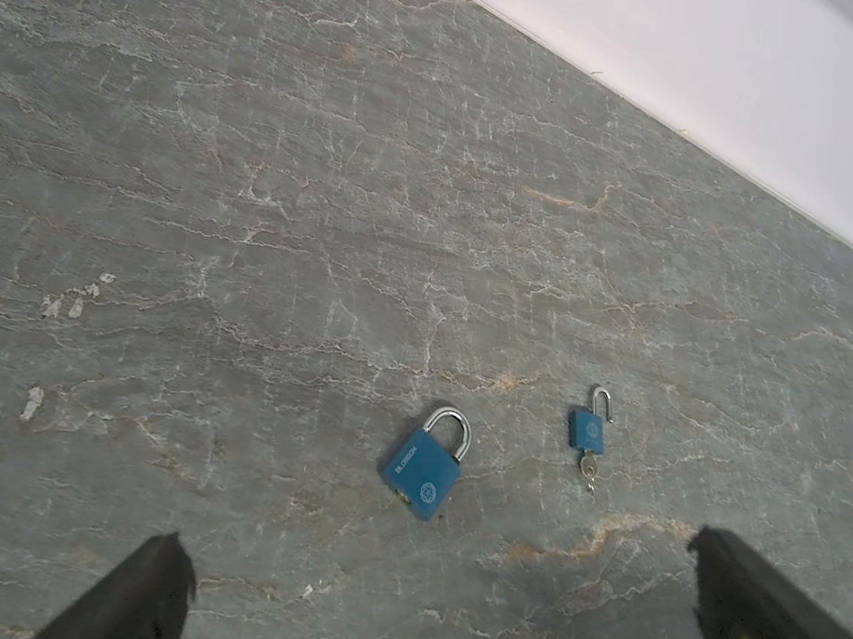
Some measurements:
How far does the TCP still need to travel forward to reach the level of the small blue padlock at [423, 470]? Report lengths in cm. Use a full sentence. Answer: Depth-wise, along the approach, the small blue padlock at [423, 470] lies in front of the fingers by 15.9 centimeters.
Left/right offset of the small blue padlock at [423, 470] with respect to the end effector? Report lengths in cm. Use a full sentence. Answer: Measured sideways from the fingers, the position of the small blue padlock at [423, 470] is 0.1 centimeters to the left.
